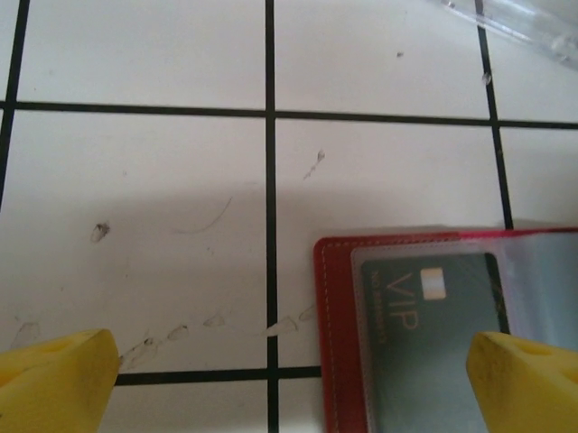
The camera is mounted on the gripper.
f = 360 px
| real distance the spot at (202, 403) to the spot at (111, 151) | 10 centimetres |
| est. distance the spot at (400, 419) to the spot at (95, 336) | 10 centimetres |
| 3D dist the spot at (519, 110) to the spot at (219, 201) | 14 centimetres |
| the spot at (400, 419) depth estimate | 12 centimetres |
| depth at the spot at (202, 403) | 12 centimetres |
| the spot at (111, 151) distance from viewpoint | 14 centimetres |
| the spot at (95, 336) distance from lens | 9 centimetres |
